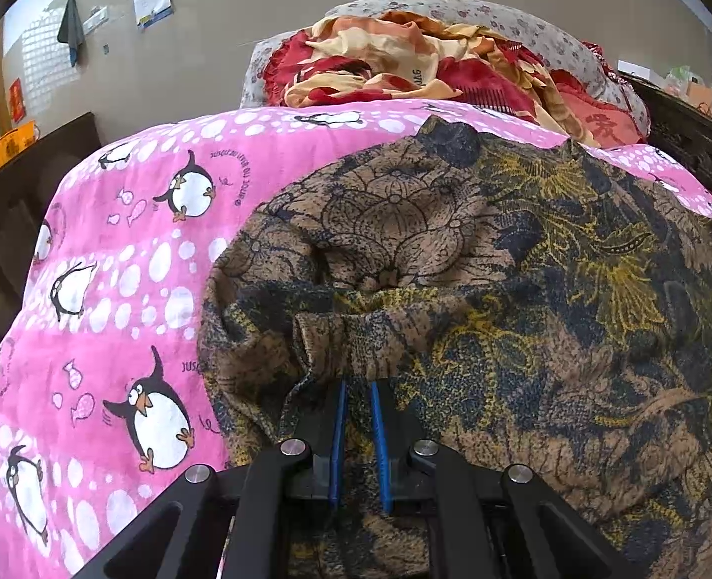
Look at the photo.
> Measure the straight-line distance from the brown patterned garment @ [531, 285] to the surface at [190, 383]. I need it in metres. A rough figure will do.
0.16 metres
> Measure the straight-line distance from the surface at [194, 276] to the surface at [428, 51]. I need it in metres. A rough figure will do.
0.62 metres
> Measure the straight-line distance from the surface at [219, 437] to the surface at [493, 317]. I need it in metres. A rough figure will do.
0.12 metres
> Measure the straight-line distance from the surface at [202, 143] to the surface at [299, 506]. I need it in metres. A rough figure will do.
0.22 metres
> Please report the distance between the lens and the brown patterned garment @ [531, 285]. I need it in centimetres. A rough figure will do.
12 centimetres
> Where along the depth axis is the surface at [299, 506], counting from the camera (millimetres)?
61 millimetres
